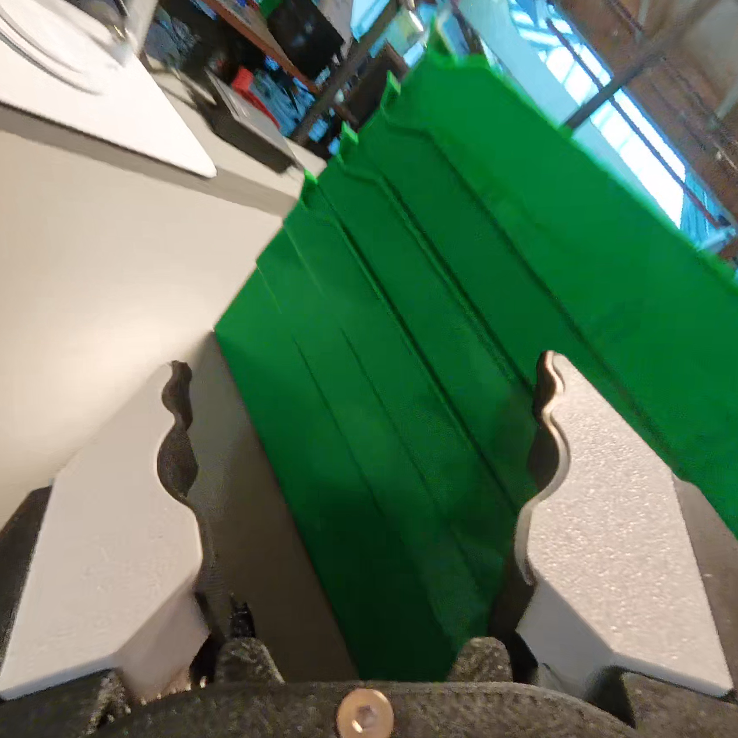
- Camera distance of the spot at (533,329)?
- about 16.7 centimetres
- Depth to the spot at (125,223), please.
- about 27.5 centimetres
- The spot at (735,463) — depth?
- about 13.0 centimetres
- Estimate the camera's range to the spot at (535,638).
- about 6.7 centimetres
